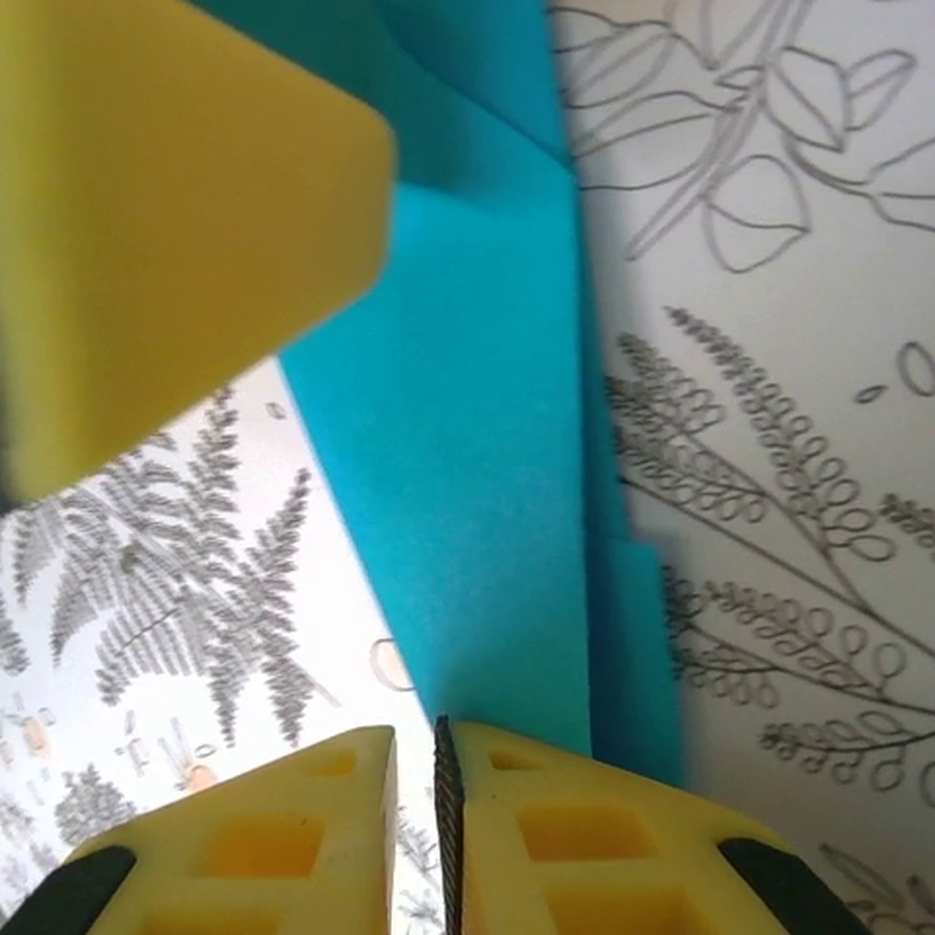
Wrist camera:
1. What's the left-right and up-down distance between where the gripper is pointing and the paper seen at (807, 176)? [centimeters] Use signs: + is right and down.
(3.2, -6.7)
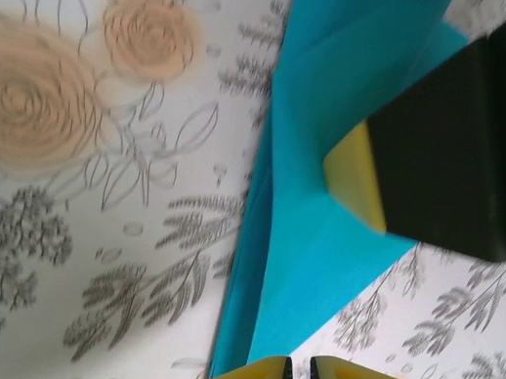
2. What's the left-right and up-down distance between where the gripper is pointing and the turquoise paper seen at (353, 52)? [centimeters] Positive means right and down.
(2.2, -7.1)
